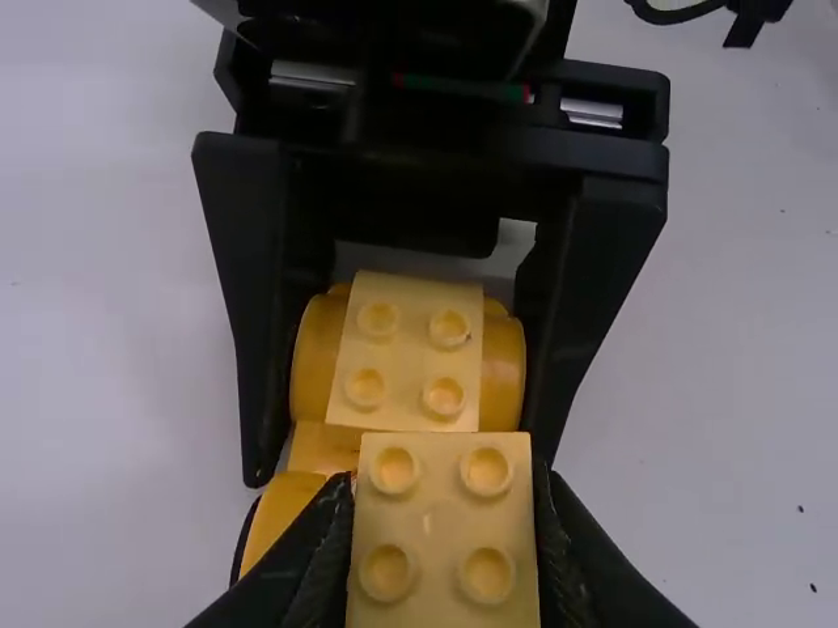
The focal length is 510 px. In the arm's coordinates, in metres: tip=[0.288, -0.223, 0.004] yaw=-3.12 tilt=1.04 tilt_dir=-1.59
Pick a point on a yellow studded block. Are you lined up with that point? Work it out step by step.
Yellow studded block: pixel (445, 530)
Where the gripper would land if it went straight down: (432, 504)
Offset right in the image: about 0.002 m
Offset up in the image: about -0.005 m
Image right, in the arm's axes = (cos(yaw), sin(yaw)) = (cos(-3.12), sin(-3.12)) = (-1.000, -0.022)
Image up, in the arm's axes = (-sin(yaw), cos(yaw)) = (0.022, -1.000)
Move = offset right * image right + offset up * image up = 0.002 * (-1.000, -0.022) + (-0.005) * (0.022, -1.000) = (-0.002, 0.005) m
Goal = tip + move = (0.288, -0.223) + (-0.002, 0.005) = (0.286, -0.218) m
Length of the move = sqrt((-0.002)^2 + 0.005^2) = 0.005 m
Lined up (within 0.02 m)? 0.005 < 0.02, so yes
